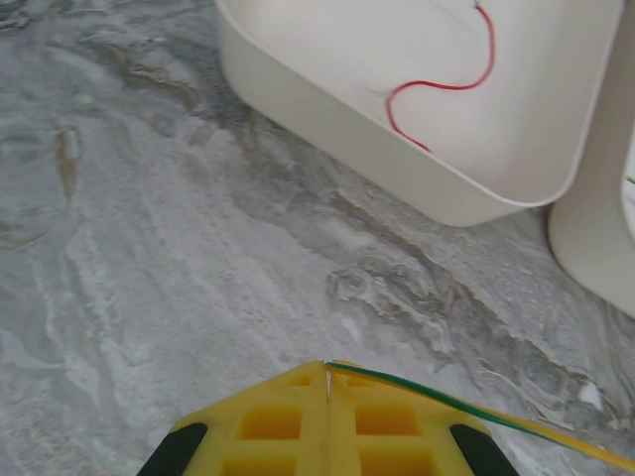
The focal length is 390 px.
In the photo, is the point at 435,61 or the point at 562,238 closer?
the point at 562,238

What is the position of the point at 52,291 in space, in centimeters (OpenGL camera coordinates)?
(-15.5, -3.0, -22.1)

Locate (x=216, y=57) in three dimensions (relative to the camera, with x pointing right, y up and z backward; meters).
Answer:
(-0.079, 0.136, -0.289)

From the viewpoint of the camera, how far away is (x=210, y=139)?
27.0cm

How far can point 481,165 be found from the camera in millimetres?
320

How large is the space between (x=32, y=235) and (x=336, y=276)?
0.614 feet

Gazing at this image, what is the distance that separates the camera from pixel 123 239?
23.9 cm

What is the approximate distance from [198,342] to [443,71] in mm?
295

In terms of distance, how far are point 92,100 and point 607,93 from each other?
40.8 cm

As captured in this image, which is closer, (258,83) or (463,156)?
(258,83)

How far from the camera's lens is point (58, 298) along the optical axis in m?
0.221

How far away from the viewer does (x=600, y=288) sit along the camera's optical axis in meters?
0.298

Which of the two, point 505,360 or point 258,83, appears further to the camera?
point 505,360

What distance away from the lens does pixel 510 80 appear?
353mm

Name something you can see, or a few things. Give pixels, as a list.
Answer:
- yellow-green wire (476,411)

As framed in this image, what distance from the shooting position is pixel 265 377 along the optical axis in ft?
0.784

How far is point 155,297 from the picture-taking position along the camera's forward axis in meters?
0.234

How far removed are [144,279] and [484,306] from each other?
0.239 metres
